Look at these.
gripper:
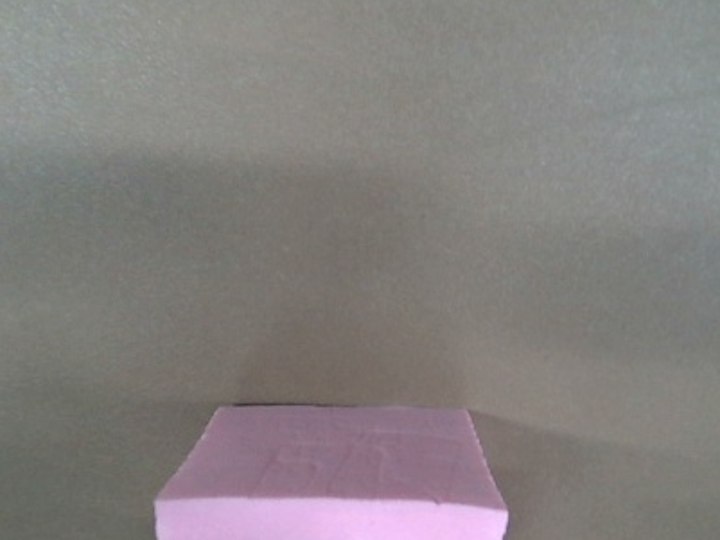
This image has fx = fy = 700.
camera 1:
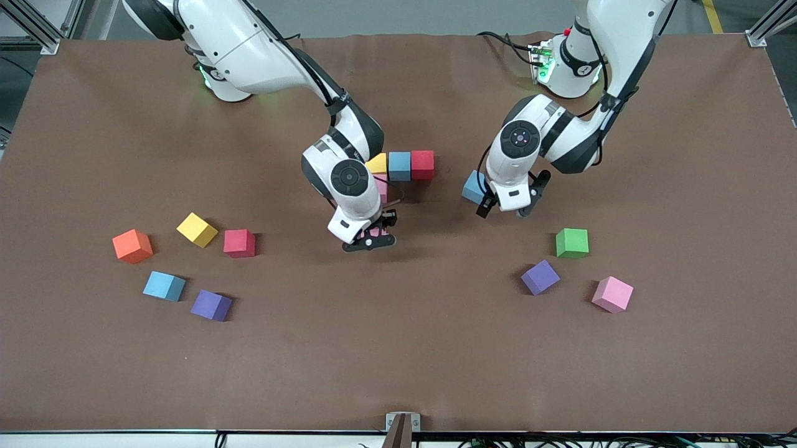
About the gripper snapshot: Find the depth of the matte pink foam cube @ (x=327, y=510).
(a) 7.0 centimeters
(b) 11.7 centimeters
b
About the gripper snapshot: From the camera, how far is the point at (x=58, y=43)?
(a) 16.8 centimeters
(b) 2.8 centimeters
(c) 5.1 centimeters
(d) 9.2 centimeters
a
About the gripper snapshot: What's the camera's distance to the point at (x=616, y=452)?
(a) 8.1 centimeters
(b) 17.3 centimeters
b
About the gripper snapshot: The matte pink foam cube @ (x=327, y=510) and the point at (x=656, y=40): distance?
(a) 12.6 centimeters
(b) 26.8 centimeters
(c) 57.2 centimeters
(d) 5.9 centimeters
a
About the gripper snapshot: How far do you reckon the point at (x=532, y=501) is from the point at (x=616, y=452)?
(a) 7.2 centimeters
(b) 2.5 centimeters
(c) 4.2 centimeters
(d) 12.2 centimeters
b
